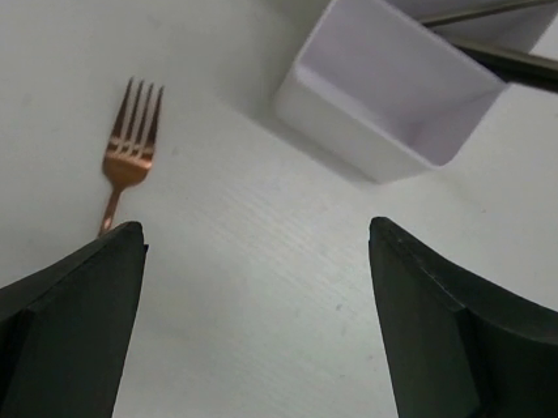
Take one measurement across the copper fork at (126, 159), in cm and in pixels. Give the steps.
True size ≈ 2.7 cm
Edge pixels: (104, 154), (150, 166)
Apparent size = √((150 − 104)² + (166 − 154)²) = 48 px
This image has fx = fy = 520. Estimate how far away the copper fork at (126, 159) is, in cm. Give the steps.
Distance = focal length × true size ÷ apparent size = 520 × 2.7 ÷ 48 = 29.2 cm
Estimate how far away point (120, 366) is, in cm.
12.6
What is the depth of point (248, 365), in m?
0.291
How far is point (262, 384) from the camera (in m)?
0.290
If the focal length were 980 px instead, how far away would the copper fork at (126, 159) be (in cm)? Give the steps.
Distance = focal length × true size ÷ apparent size = 980 × 2.7 ÷ 48 = 55.1 cm
